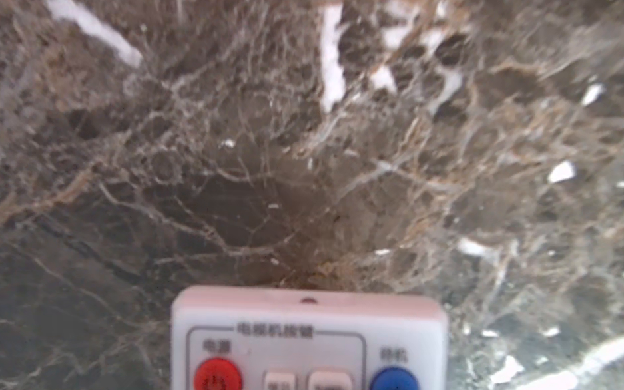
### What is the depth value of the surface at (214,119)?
roughly 0.126 m

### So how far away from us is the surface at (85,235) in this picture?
roughly 0.127 m

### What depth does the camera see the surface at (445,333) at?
roughly 0.077 m

